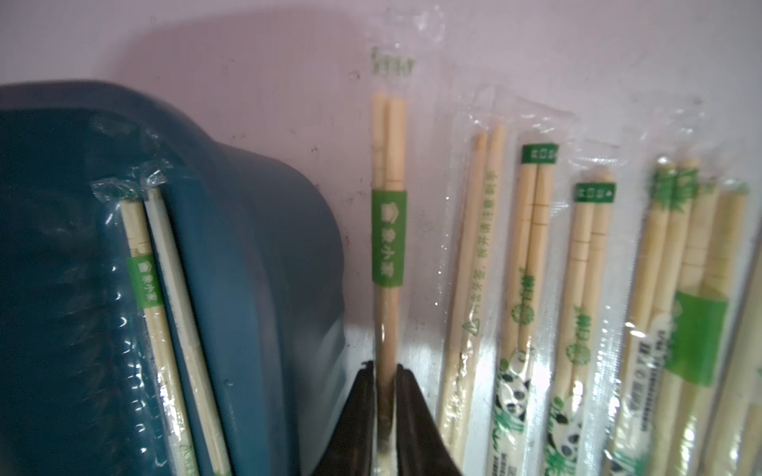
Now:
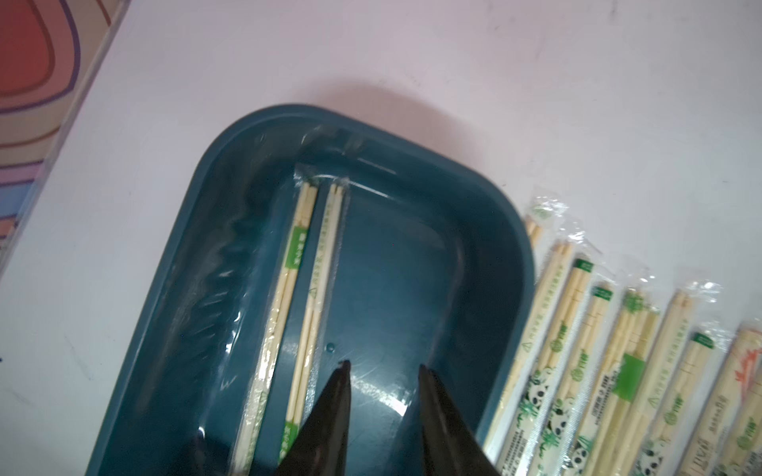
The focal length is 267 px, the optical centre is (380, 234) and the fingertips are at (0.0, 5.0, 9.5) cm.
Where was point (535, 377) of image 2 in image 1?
[502, 370]
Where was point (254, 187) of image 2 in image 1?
[55, 238]
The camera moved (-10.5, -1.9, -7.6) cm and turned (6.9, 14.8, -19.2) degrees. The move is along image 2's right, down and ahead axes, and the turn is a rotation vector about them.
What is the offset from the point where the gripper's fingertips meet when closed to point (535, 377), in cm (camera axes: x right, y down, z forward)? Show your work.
Match in image 1: (502, 370)
Lens distortion: small
Without the rotation = (502, 370) rotated by (-6.9, -14.8, 19.2) degrees = (377, 426)
Disparity in x = 377 - 535 = -158 px
Pixels from centre = 377 - 380 = -3 px
Depth = (focal length × move right - pixels from centre × move ahead) / disparity = (267 × (-10.5) - (-3) × (-7.6)) / (-158) = (-2803.5 - 22.8) / (-158) = -2826.3 / (-158) = 17.9 cm
Right of the camera ≈ 10.4 cm
Down from the camera ≈ 8.9 cm
Offset = (right, down, depth) - fingertips = (10.4, 8.9, 17.9) - (0.0, 5.0, 9.5) = (10.4, 3.9, 8.4) cm
Between the fingers? no
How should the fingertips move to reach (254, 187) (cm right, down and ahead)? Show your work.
Match in image 1: (55, 238)
Lens distortion: small
Without the rotation = (55, 238) rotated by (-6.9, -14.8, 19.2) degrees = (-166, 106)
Disparity in x = -166 - 254 = -420 px
Pixels from centre = -166 - 380 = -546 px
Depth = (focal length × move right - pixels from centre × move ahead) / disparity = (267 × (-10.5) - (-546) × (-7.6)) / (-420) = (-2803.5 - 4149.6) / (-420) = -6953.1 / (-420) = 16.6 cm
Right of the camera ≈ -7.9 cm
Down from the camera ≈ -2.7 cm
Offset = (right, down, depth) - fingertips = (-7.9, -2.7, 16.6) - (0.0, 5.0, 9.5) = (-7.9, -7.7, 7.1) cm
Between the fingers? no
